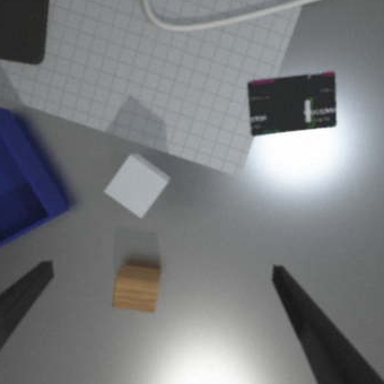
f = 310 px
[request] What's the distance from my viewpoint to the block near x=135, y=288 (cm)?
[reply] About 30.5 cm.
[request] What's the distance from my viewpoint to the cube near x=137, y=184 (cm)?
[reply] About 28.1 cm.
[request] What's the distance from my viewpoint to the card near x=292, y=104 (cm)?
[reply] About 31.3 cm.
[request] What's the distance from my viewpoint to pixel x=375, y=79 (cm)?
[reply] About 31.2 cm.
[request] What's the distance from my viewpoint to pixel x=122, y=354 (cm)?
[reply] About 35.1 cm.
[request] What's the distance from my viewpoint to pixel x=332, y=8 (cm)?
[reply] About 30.2 cm.
